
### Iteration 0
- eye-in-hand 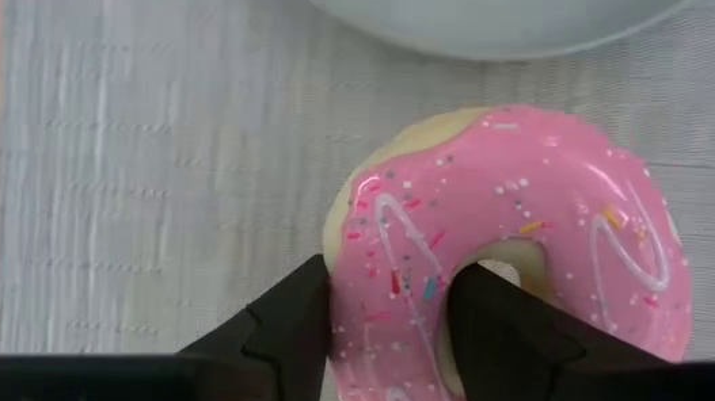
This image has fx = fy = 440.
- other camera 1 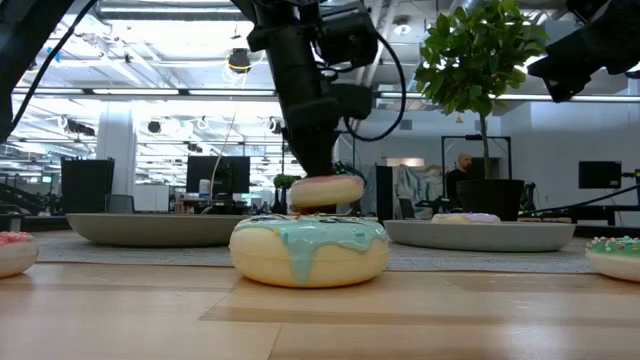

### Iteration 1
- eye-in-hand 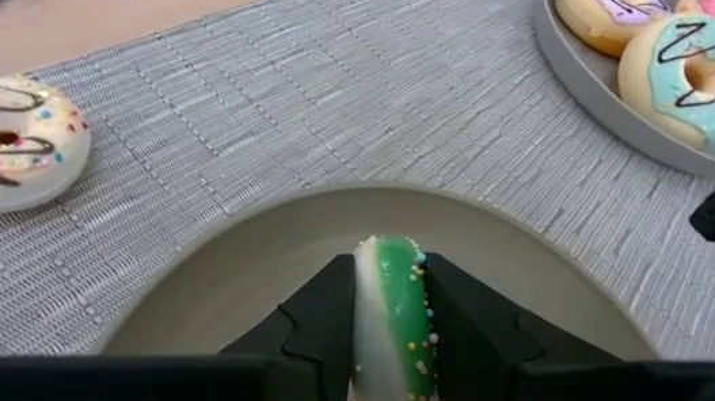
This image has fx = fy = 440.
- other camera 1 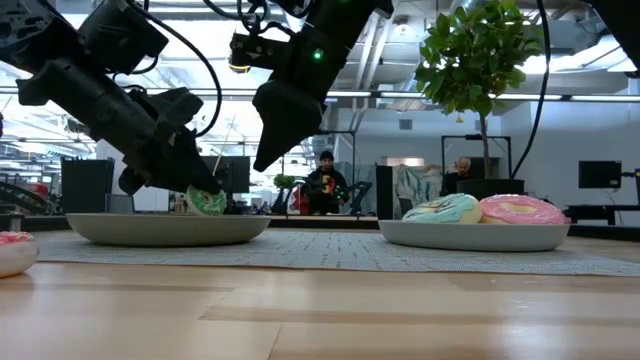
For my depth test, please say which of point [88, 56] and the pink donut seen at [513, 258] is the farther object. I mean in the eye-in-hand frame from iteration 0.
point [88, 56]
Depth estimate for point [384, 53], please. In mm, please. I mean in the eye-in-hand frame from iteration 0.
approximately 154 mm
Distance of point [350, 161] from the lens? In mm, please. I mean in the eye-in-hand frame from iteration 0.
approximately 156 mm
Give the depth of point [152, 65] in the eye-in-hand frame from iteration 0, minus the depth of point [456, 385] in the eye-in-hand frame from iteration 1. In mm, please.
81 mm
